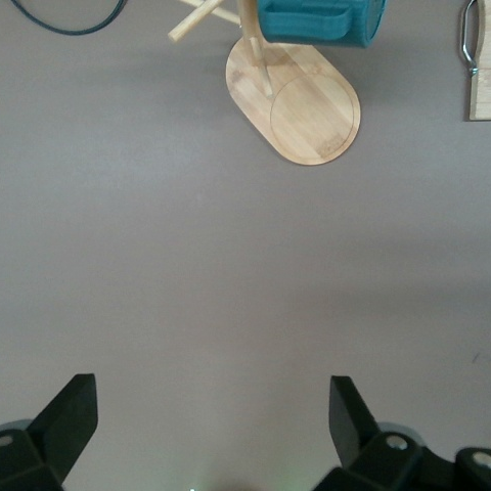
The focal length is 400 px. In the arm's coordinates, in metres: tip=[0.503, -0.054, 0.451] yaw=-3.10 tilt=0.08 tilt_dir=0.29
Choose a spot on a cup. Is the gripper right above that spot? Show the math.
Cup: at (316, 20)
Going straight down, the gripper lands at: (253, 258)
Error right in the picture ≈ 0.065 m
Error up in the picture ≈ 0.232 m
Picture right, in the arm's axes = (cos(yaw), sin(yaw)) = (cos(-3.10), sin(-3.10)) = (-0.999, -0.042)
Picture up, in the arm's axes = (-sin(yaw), cos(yaw)) = (0.042, -0.999)
Move = error right × picture right + error up × picture up = 0.065 × (-0.999, -0.042) + 0.232 × (0.042, -0.999) = (-0.055, -0.234) m
Target = tip + move = (0.503, -0.054) + (-0.055, -0.234) = (0.448, -0.288) m
Distance to move = √((-0.055)² + (-0.234)²) = 0.240 m
Lined up (within 0.02 m)? 0.240 ≥ 0.02, so no
